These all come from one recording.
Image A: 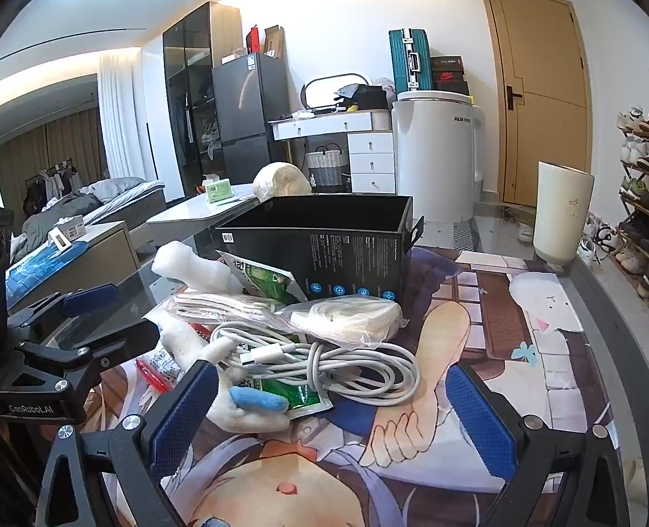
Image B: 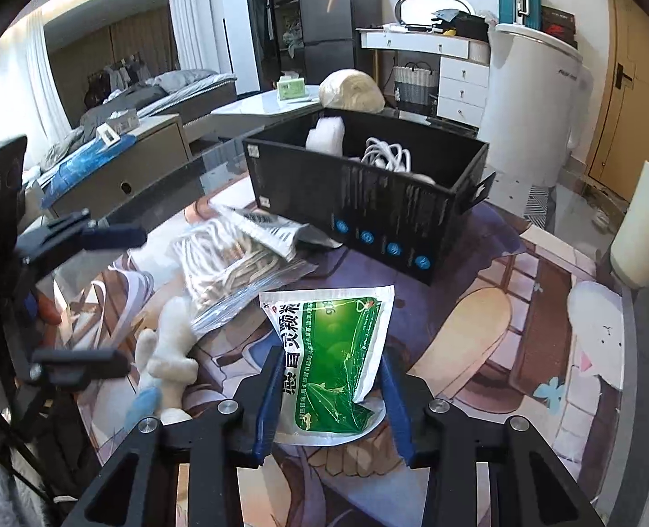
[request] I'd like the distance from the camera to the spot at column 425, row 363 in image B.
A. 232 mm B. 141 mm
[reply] B
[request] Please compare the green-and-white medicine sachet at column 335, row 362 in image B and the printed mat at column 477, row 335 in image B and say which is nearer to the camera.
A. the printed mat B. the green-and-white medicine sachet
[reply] B
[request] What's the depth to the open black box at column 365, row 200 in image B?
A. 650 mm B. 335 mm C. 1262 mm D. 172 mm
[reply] D
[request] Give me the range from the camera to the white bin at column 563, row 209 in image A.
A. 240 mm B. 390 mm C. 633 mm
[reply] A
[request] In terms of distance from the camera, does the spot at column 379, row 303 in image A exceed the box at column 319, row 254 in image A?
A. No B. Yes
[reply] A
